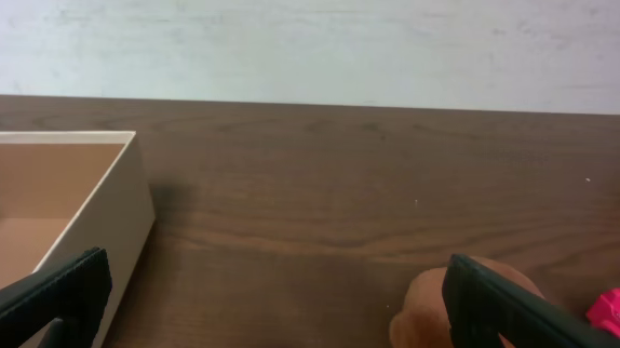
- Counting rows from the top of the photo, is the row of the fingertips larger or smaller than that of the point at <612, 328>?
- The row number is smaller for the fingertips.
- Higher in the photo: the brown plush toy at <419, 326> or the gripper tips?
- The gripper tips are higher in the photo.
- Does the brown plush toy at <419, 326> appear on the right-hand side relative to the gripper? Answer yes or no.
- Yes.
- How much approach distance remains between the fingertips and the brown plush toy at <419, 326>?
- 76 millimeters from the fingertips.
